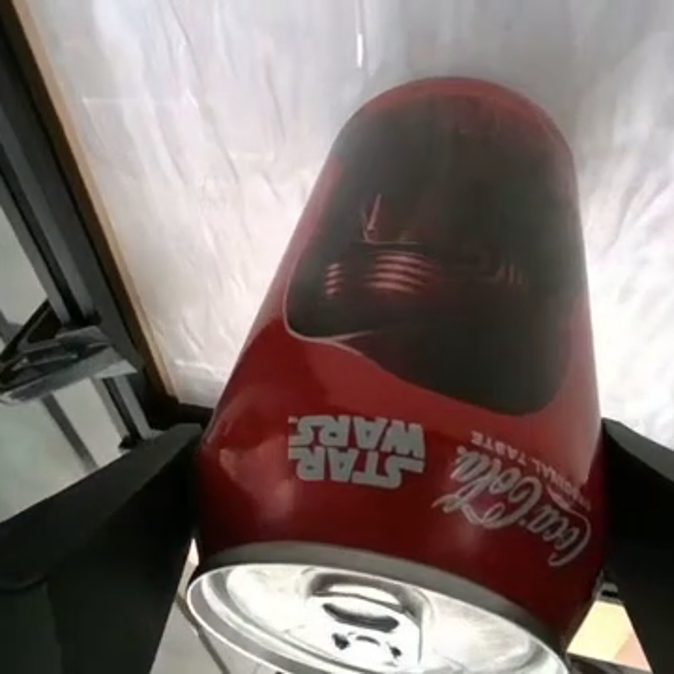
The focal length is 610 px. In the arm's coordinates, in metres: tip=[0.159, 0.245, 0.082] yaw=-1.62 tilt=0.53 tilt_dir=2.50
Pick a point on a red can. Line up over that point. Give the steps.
Red can: at (422, 337)
Spot straight below the gripper: (379, 448)
Offset right in the picture: about 0.006 m
Offset up in the picture: about 0.030 m
Picture right, in the arm's axes = (cos(yaw), sin(yaw)) = (cos(-1.62), sin(-1.62)) = (-0.049, -0.999)
Picture up, in the arm's axes = (-sin(yaw), cos(yaw)) = (0.999, -0.049)
Move = offset right * picture right + offset up * picture up = 0.006 * (-0.049, -0.999) + 0.030 * (0.999, -0.049) = (0.030, -0.007) m
Target = tip + move = (0.159, 0.245) + (0.030, -0.007) = (0.189, 0.238) m
Length of the move = sqrt(0.030^2 + (-0.007)^2) = 0.031 m
Lined up to begin with (within 0.02 m)? 0.031 >= 0.02, so no
